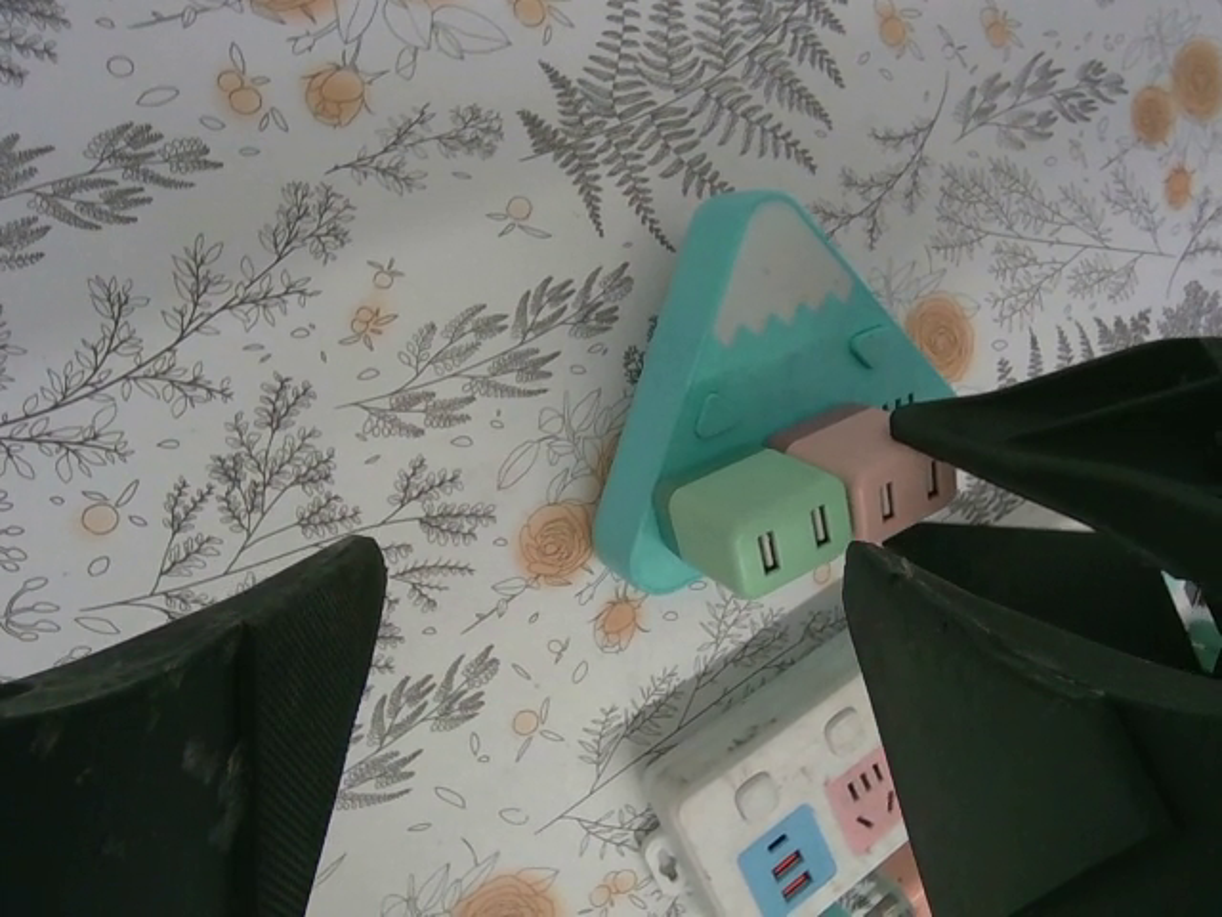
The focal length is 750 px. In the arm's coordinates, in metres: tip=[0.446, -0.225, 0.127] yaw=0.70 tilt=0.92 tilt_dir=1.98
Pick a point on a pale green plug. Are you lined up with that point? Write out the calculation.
Pale green plug: at (760, 520)
Where the gripper would land if it went straight down: (493, 514)
Gap right in the picture ≈ 0.057 m
Gap up in the picture ≈ 0.003 m
Picture right, in the arm's axes = (cos(yaw), sin(yaw)) = (cos(0.70), sin(0.70)) = (0.765, 0.644)
Picture up, in the arm's axes = (-sin(yaw), cos(yaw)) = (-0.644, 0.765)
Move = gap right × picture right + gap up × picture up = 0.057 × (0.765, 0.644) + 0.003 × (-0.644, 0.765) = (0.042, 0.039) m
Goal = tip + move = (0.446, -0.225) + (0.042, 0.039) = (0.488, -0.186) m
Length of the move = √(0.042² + 0.039²) = 0.057 m
Lined up (within 0.02 m)? 0.057 ≥ 0.02, so no
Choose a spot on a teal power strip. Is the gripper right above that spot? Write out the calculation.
Teal power strip: at (774, 335)
Where the gripper would land if it went straight down: (493, 514)
Gap right in the picture ≈ 0.084 m
Gap up in the picture ≈ 0.059 m
Picture right, in the arm's axes = (cos(yaw), sin(yaw)) = (cos(0.70), sin(0.70)) = (0.765, 0.644)
Picture up, in the arm's axes = (-sin(yaw), cos(yaw)) = (-0.644, 0.765)
Move = gap right × picture right + gap up × picture up = 0.084 × (0.765, 0.644) + 0.059 × (-0.644, 0.765) = (0.026, 0.099) m
Goal = tip + move = (0.446, -0.225) + (0.026, 0.099) = (0.472, -0.126) m
Length of the move = √(0.026² + 0.099²) = 0.102 m
Lined up (within 0.02 m)? 0.102 ≥ 0.02, so no
